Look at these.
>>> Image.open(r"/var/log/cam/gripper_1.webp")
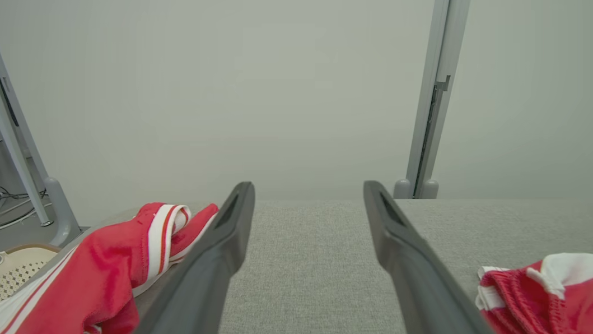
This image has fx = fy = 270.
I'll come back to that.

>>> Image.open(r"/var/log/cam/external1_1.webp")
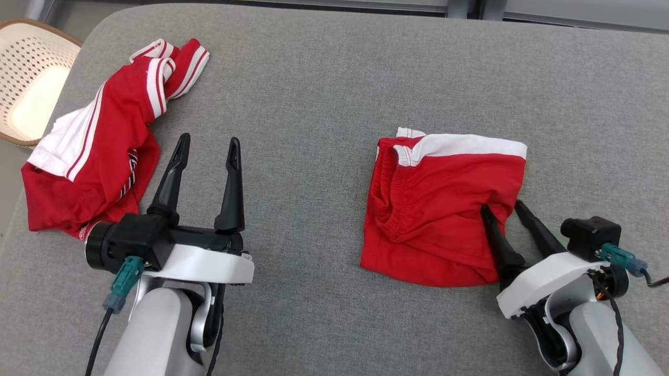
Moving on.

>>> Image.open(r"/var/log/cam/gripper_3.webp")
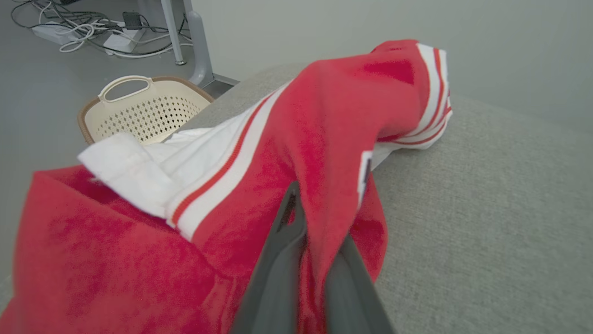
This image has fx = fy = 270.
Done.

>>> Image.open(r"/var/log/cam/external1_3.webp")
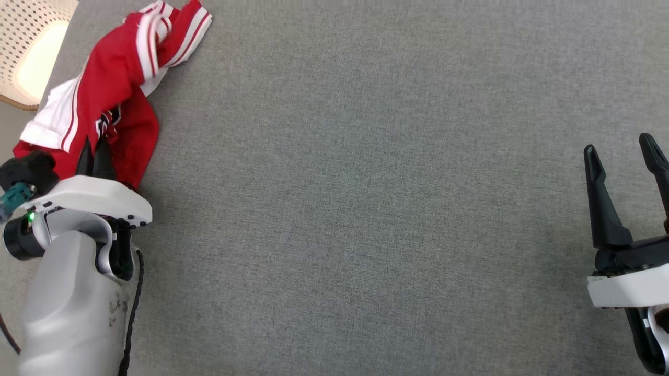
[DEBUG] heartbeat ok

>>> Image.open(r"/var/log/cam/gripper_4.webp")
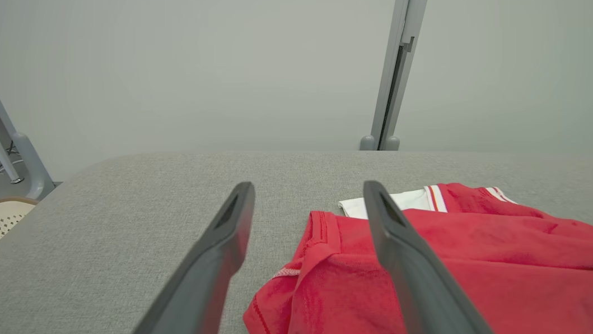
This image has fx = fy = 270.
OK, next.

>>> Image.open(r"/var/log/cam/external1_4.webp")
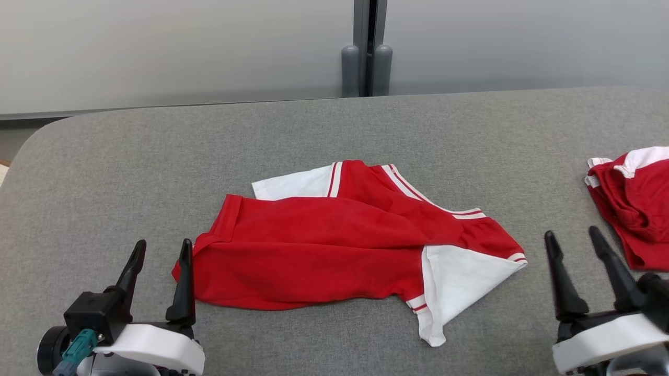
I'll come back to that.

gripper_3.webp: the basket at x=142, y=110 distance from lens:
73 cm
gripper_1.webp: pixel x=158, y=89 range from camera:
67 cm
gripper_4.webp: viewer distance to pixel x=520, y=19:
61 cm
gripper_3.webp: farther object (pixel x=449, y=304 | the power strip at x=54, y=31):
the power strip at x=54, y=31
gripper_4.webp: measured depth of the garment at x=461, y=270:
18 cm
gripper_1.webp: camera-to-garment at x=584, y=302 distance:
18 cm
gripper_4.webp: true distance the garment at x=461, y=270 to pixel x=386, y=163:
25 cm
